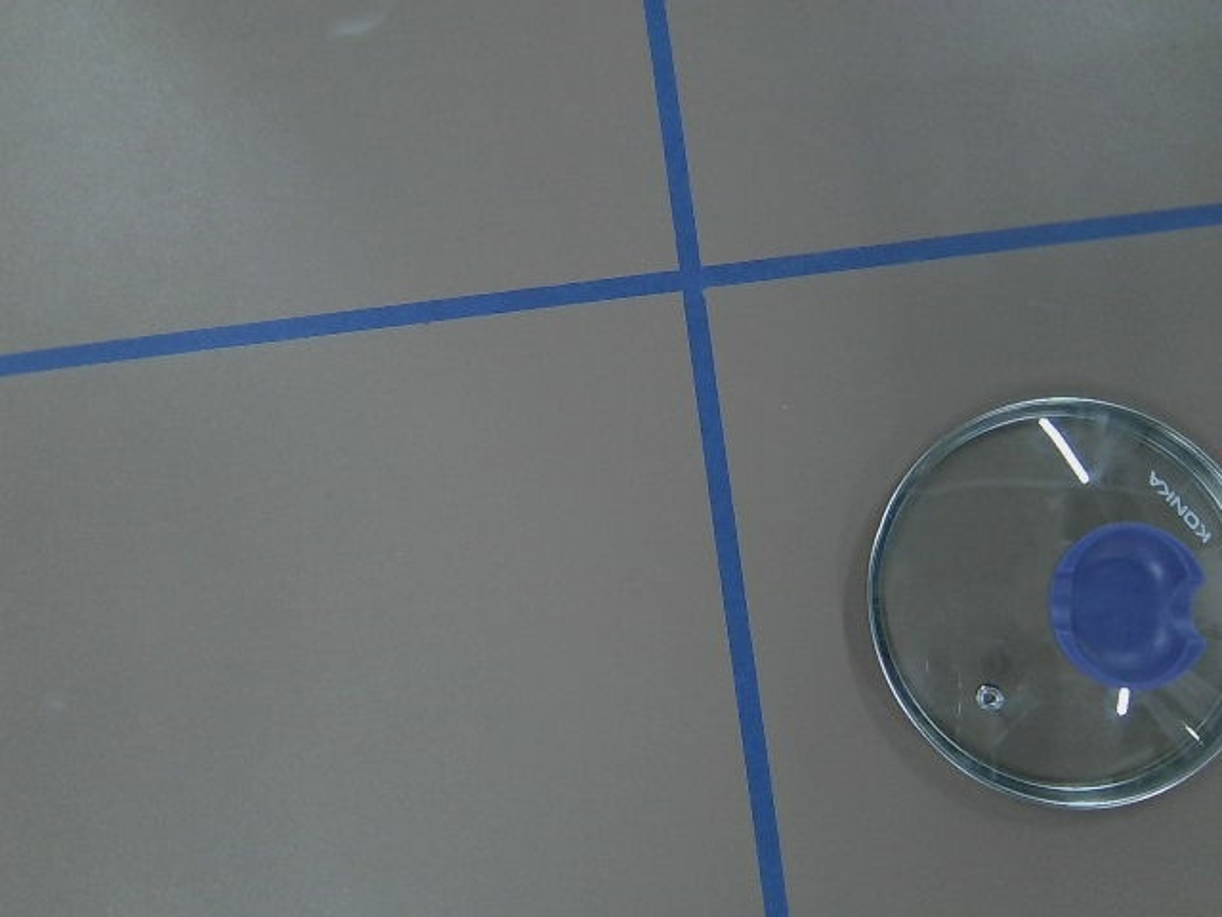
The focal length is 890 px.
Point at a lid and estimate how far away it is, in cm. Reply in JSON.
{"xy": [1058, 619], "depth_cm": 34.2}
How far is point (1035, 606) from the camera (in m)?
0.394
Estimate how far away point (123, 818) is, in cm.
39.8
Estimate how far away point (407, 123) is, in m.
0.424
